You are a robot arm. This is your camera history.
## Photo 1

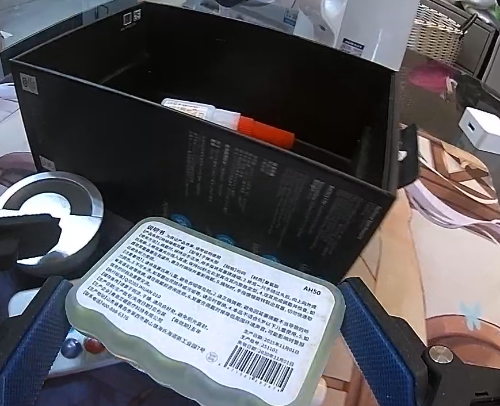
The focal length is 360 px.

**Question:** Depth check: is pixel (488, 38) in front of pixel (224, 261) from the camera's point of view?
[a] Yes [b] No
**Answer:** b

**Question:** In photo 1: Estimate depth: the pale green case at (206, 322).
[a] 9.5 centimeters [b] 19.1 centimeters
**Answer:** a

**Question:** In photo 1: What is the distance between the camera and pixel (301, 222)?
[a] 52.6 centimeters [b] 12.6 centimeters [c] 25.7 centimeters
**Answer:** b

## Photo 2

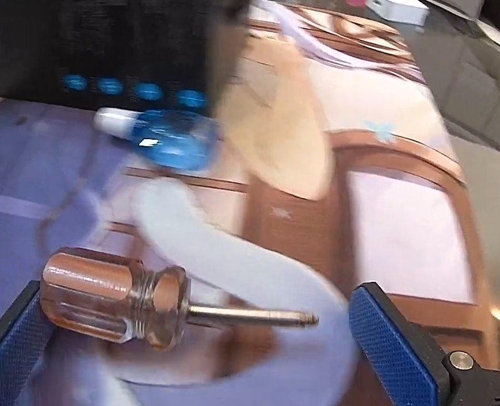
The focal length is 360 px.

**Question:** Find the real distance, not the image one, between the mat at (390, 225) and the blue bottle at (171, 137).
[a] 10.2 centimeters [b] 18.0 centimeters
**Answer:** a

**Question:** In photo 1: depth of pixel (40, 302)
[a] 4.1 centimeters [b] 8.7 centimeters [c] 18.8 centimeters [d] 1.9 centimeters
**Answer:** b

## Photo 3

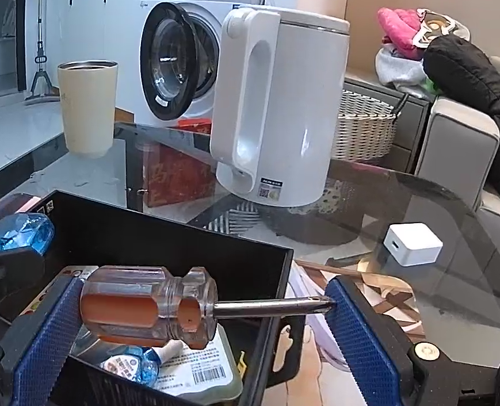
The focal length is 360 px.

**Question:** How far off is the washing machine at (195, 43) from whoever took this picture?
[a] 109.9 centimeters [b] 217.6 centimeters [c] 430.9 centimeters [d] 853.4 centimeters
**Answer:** a

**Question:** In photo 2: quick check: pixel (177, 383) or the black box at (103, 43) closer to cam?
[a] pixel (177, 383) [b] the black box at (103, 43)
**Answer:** a

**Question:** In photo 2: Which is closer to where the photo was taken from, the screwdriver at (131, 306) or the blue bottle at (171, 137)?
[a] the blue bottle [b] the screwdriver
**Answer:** b

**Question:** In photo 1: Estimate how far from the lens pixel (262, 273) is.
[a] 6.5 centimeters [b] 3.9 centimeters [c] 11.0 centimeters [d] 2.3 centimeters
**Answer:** c

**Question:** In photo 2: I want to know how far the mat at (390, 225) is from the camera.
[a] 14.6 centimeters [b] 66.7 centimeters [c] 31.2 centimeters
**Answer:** a

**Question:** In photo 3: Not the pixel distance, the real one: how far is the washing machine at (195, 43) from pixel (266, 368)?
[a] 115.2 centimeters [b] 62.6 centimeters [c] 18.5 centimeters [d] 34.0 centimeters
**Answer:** a

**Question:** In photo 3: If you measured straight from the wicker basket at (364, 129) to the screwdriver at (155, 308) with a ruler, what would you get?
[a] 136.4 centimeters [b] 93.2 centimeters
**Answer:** b

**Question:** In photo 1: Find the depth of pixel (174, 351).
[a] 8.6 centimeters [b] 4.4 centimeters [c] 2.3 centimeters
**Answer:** a

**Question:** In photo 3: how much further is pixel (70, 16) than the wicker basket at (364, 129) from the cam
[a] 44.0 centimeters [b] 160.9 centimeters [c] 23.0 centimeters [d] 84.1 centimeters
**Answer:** d

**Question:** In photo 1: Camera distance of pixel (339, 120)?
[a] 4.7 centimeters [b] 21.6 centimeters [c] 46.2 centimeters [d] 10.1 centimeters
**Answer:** b

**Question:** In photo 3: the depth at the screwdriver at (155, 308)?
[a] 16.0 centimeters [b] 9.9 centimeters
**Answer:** b

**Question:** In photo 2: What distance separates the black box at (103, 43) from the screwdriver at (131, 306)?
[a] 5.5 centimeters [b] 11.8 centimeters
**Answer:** b

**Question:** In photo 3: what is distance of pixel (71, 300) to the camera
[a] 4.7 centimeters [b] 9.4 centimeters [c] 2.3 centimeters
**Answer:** b

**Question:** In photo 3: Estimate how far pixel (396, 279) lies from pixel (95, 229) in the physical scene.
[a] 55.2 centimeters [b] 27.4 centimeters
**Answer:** b

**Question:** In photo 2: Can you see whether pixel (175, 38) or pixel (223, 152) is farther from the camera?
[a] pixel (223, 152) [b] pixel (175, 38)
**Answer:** a

